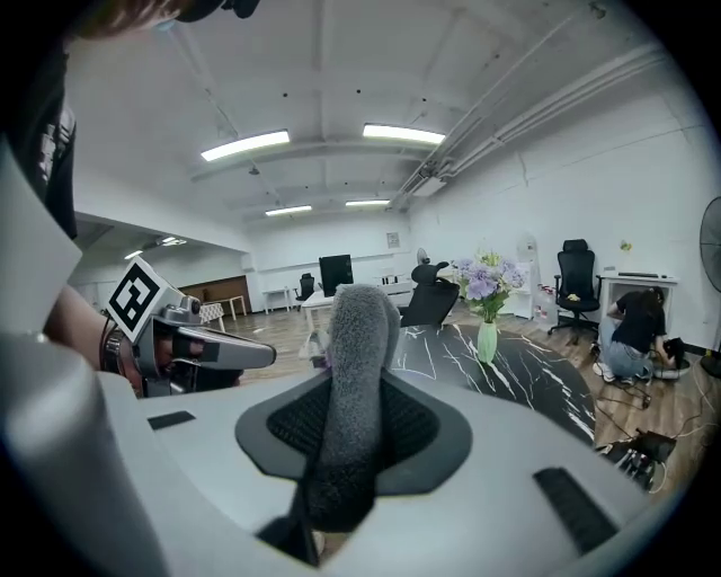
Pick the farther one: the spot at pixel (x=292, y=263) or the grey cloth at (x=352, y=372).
The spot at pixel (x=292, y=263) is deeper.
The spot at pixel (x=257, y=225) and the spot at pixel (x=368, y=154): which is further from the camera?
My answer is the spot at pixel (x=257, y=225).
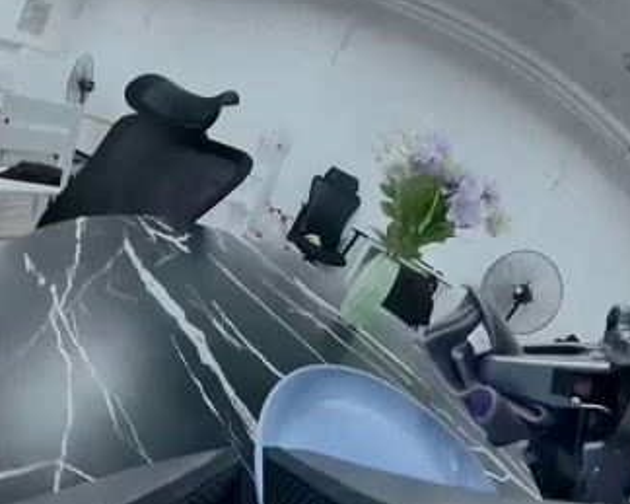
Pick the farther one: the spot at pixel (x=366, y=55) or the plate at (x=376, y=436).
The spot at pixel (x=366, y=55) is deeper.
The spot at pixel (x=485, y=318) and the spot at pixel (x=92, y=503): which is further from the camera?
My answer is the spot at pixel (x=485, y=318).
